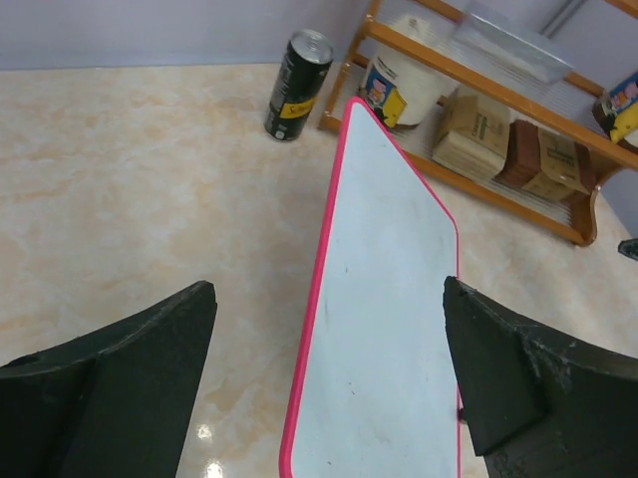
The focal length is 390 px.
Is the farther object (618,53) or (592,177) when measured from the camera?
(618,53)

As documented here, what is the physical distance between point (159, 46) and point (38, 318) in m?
0.395

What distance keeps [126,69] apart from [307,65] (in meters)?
0.276

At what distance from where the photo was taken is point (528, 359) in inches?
3.47

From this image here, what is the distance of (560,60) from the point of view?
1.730ft

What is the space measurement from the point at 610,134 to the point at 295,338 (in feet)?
1.707

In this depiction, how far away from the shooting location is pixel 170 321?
0.358 ft

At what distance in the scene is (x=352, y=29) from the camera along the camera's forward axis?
0.659m

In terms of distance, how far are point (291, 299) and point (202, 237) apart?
0.427ft

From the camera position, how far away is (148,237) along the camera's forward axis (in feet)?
1.468

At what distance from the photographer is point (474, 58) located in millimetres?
550

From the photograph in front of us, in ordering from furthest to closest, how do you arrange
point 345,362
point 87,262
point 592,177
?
point 592,177 → point 87,262 → point 345,362

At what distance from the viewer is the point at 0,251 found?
0.395 m

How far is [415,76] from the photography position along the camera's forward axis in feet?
1.752

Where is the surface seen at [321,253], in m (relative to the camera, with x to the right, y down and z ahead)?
(-0.002, 0.011, 0.299)

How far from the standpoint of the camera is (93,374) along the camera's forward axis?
0.075 m

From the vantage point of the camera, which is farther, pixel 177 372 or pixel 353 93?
pixel 353 93

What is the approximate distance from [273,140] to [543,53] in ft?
1.282

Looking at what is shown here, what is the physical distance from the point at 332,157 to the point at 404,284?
261 millimetres

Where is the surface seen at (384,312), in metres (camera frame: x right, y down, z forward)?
(0.054, 0.066, 0.353)

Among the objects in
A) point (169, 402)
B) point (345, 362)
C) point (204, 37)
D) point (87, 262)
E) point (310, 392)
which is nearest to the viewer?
point (169, 402)

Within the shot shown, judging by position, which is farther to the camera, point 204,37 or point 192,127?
point 204,37

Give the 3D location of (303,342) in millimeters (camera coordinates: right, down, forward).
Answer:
(-14, 70, 266)
